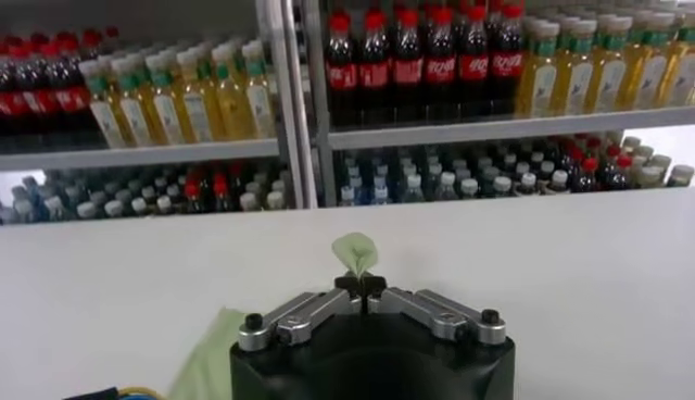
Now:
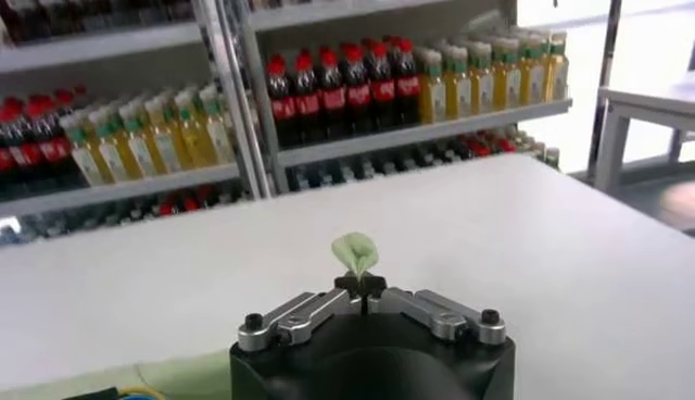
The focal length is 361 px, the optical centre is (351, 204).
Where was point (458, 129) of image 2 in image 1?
[559, 129]
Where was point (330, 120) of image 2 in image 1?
[399, 98]
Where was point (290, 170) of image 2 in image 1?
[338, 153]
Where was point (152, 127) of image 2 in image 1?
[183, 84]
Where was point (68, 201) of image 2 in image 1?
[84, 161]
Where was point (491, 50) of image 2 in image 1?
[630, 25]
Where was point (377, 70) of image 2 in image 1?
[469, 40]
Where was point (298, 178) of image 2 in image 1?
[347, 164]
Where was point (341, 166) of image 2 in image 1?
[401, 157]
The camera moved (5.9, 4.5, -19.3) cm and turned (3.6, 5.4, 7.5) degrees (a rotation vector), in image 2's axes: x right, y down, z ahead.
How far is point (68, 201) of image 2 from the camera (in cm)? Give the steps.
Match in image 1: (84, 161)
Lens distortion: small
With the camera's turn undone = (84, 161) rotated by (-3.6, -5.4, -7.5) degrees = (26, 221)
Shift in x = 26 - 68 = -42 px
Pixels from centre = 26 - 351 = -325 px
Depth = (focal length * move right - pixels from centre * move ahead) / shift = (361 * 5.9 - (-325) * (-19.3)) / (-42) = (2129.9 - 6272.5) / (-42) = -4142.6 / (-42) = 98.6 cm
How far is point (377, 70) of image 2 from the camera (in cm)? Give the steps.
Match in image 1: (469, 40)
Lens distortion: small
With the camera's turn undone = (469, 40) rotated by (-3.6, -5.4, -7.5) degrees = (410, 59)
Shift in x = 410 - 377 = 33 px
Pixels from centre = 410 - 351 = 59 px
Depth = (focal length * move right - pixels from centre * move ahead) / shift = (361 * 5.9 - 59 * (-19.3)) / 33 = (2129.9 - (-1138.7)) / 33 = 3268.6 / 33 = 99.0 cm
